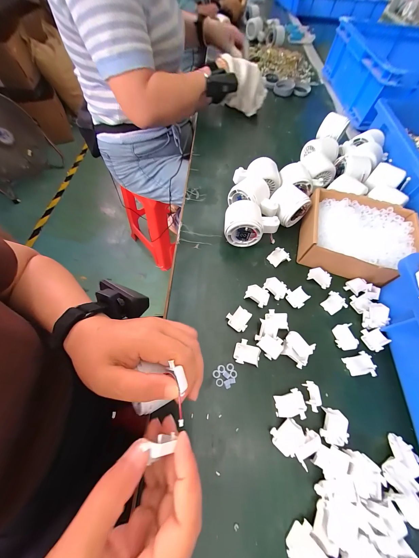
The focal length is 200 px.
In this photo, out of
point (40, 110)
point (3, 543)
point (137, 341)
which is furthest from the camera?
point (40, 110)

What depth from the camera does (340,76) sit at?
67.7 centimetres

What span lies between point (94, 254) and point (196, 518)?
1323mm

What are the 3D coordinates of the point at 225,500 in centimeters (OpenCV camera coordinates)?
(1.6, 21.7, 19.2)

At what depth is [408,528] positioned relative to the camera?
18.9cm

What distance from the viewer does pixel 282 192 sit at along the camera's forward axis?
327mm

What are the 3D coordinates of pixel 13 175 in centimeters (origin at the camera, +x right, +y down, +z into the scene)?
(-122.2, -64.3, 121.6)

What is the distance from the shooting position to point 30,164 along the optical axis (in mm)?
1236

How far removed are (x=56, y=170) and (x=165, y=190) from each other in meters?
1.18

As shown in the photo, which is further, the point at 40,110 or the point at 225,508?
the point at 40,110

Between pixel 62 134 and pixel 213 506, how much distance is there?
6.422ft

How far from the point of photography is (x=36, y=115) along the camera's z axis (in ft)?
4.02

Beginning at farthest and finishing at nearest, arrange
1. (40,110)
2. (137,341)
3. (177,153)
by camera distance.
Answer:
(40,110), (177,153), (137,341)

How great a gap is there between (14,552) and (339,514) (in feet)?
1.19

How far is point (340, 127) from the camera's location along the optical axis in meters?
0.46

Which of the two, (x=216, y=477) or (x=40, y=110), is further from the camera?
(x=40, y=110)

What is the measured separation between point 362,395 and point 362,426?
0.03 metres

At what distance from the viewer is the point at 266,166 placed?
1.132 feet

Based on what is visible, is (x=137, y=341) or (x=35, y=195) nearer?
(x=137, y=341)

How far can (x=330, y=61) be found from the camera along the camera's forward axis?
672mm

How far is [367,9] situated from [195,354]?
2157mm

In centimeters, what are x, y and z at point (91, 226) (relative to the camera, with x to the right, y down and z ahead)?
(-76.1, -33.9, 125.7)

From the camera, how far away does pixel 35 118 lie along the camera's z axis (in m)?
1.21
